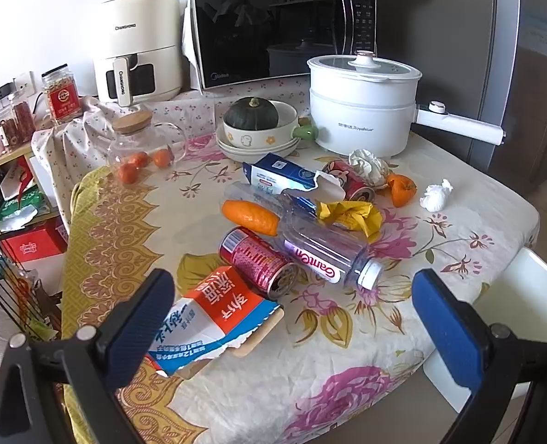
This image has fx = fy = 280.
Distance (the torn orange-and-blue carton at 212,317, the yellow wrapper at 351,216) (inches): 8.0
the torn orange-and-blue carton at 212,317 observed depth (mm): 263
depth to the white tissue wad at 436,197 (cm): 38.3
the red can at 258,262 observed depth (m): 0.297
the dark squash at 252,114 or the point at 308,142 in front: dark squash at 252,114
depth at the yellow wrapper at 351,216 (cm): 34.5
